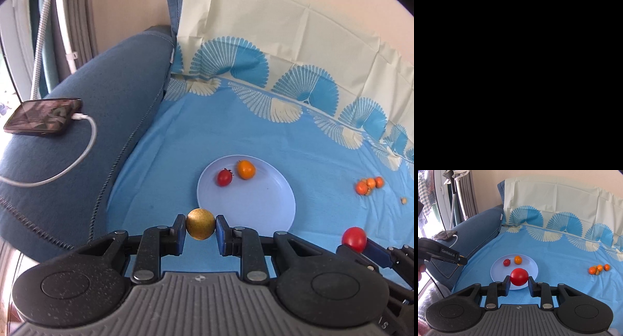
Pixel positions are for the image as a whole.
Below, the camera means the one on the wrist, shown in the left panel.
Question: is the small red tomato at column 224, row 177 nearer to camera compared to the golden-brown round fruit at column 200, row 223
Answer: no

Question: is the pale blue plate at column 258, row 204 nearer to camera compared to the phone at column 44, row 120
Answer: no

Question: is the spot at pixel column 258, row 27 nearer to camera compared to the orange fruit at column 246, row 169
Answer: no

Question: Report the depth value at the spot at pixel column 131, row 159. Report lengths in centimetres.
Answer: around 37.4 centimetres

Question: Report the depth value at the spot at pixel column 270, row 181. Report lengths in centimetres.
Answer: around 39.7 centimetres

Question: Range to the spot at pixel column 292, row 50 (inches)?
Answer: around 18.8 inches

